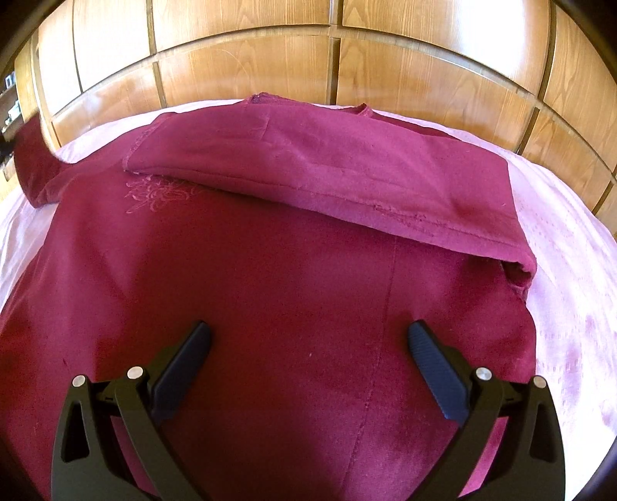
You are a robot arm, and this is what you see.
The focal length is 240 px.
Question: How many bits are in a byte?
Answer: Eight bits

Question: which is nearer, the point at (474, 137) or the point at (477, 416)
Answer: Closer: the point at (477, 416)

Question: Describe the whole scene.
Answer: A dark red garment lies partly folded on a surface covered with a pale pink cloth. Two black gripper fingers with dark pads reach in from the bottom of the view. Behind the surface is a curved-looking wall of shiny wooden panels.

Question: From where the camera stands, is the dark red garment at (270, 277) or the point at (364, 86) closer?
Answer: The closer one is the dark red garment at (270, 277).

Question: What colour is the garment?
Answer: The garment is dark red.

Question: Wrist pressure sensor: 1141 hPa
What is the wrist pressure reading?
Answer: 1141 hPa

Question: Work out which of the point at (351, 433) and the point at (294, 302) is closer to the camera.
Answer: The point at (351, 433).

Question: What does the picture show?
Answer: It shows a partly folded garment on a cloth-covered surface, with a gripper's two fingers in the foreground.

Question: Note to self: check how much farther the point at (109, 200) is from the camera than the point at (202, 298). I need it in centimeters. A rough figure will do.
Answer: It's 4 centimeters farther away.

